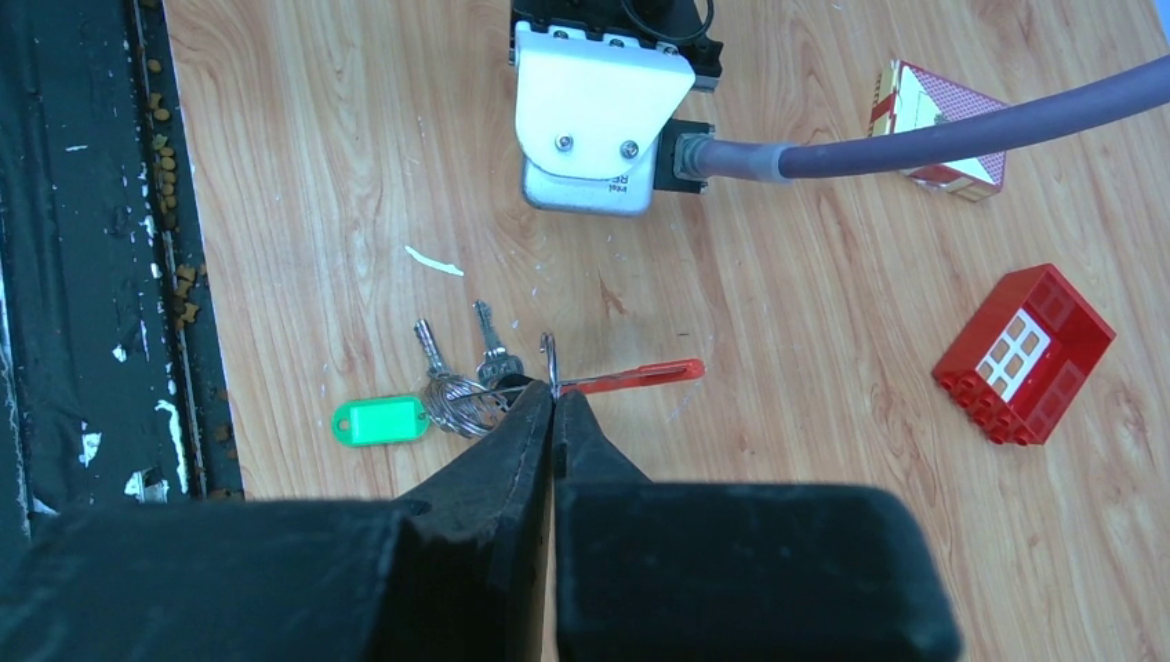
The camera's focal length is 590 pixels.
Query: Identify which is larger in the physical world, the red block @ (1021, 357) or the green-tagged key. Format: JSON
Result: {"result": "red block"}
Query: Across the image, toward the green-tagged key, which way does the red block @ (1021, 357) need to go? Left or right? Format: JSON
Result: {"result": "left"}
